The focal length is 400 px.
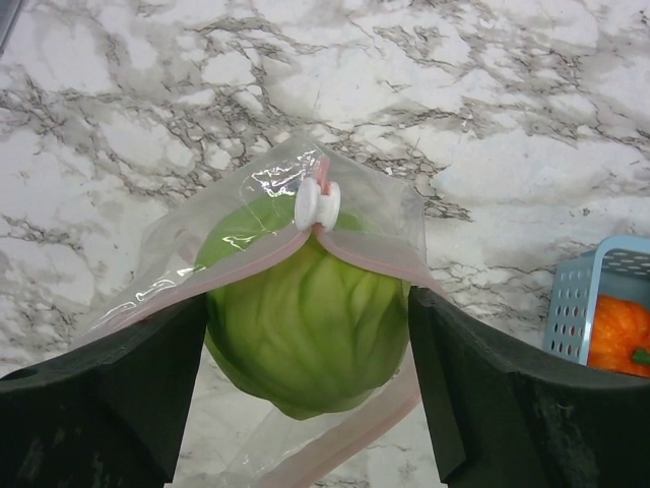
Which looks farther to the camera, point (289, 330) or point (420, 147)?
point (420, 147)

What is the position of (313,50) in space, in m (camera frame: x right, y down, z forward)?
(-0.015, -0.205, 0.412)

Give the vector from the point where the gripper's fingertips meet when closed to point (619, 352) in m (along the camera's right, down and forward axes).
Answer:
(0.226, 0.060, 0.148)

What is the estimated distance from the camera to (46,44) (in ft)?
1.464

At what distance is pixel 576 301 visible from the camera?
0.303m

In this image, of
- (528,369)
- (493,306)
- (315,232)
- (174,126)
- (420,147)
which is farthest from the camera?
(174,126)

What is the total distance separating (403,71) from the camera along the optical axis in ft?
1.311

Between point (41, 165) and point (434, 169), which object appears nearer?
point (434, 169)

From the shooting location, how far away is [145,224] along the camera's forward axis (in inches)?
16.07

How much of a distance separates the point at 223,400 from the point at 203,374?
0.031 meters

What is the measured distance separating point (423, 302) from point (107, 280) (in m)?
0.376

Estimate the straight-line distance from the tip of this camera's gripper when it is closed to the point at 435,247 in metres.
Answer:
0.251

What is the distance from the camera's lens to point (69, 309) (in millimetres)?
405

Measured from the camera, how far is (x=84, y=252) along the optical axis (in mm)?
411

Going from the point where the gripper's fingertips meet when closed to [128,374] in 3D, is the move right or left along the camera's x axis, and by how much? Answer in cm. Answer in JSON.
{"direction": "left", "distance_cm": 3.8}

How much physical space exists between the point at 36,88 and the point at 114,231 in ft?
0.638

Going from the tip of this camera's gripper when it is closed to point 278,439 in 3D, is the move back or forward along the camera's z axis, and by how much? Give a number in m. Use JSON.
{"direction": "forward", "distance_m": 0.219}

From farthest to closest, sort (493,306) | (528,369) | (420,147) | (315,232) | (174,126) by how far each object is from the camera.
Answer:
(174,126) > (420,147) > (493,306) > (315,232) > (528,369)

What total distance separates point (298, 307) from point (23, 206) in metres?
0.437

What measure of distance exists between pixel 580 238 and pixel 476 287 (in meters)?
0.105

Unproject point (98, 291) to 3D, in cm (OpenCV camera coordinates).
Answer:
(-23.6, 4.5, 40.5)

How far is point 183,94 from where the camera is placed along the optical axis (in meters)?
0.421

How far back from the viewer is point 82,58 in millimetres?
439

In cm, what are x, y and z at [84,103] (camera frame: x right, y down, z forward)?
(-26.7, -15.8, 43.2)

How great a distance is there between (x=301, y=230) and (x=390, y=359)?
0.060m

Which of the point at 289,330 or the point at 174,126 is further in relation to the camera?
the point at 174,126

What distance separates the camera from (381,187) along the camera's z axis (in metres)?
0.380
